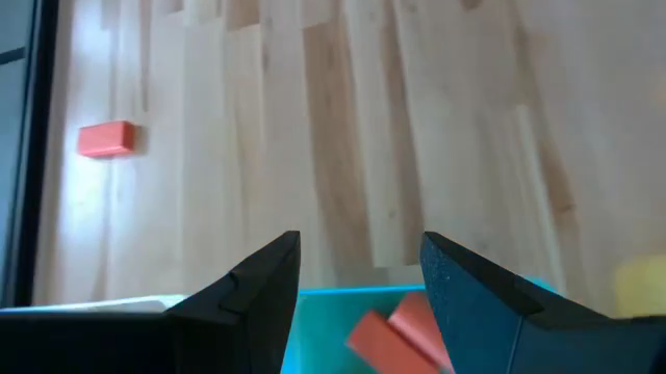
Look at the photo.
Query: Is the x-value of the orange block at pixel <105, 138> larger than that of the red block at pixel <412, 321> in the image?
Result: no
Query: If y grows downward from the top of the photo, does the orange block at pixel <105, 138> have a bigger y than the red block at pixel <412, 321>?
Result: no
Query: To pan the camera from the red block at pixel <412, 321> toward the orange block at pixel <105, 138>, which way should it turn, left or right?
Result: left
